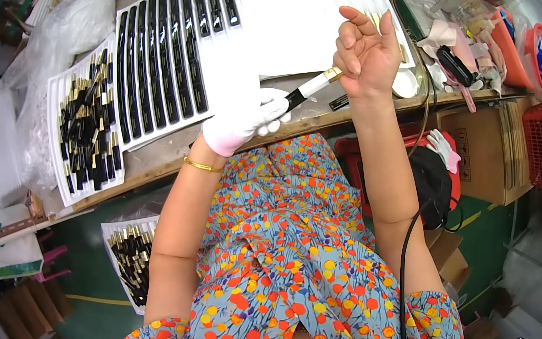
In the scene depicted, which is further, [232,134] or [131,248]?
[131,248]

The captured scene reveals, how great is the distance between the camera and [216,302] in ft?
0.612

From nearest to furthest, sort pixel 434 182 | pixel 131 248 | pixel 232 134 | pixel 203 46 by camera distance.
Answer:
pixel 232 134 → pixel 203 46 → pixel 434 182 → pixel 131 248

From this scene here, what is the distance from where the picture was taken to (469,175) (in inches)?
20.66

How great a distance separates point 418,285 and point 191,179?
0.332m

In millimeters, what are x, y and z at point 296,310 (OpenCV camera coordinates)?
(24, 137, 175)

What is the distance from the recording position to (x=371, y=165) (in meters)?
0.276

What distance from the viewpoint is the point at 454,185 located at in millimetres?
517

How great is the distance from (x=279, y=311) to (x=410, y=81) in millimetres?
470

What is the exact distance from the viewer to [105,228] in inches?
24.22

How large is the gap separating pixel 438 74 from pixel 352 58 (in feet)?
1.026

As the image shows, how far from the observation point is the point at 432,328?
12.1cm

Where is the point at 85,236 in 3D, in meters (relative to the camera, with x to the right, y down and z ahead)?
(-1.687, 0.568, 1.315)

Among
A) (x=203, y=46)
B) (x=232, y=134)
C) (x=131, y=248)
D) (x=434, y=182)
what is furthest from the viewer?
(x=131, y=248)

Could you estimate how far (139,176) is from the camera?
1.249 feet

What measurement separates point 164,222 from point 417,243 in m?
0.370

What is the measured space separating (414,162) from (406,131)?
34.4 centimetres

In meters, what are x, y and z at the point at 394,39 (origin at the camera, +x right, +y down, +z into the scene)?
(0.131, -0.143, 0.171)

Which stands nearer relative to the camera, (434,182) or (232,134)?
(232,134)

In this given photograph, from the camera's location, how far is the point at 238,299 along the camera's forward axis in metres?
0.190

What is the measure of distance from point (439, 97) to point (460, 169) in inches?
17.32

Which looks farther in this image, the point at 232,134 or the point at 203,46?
the point at 203,46

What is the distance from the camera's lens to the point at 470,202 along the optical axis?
92.9cm
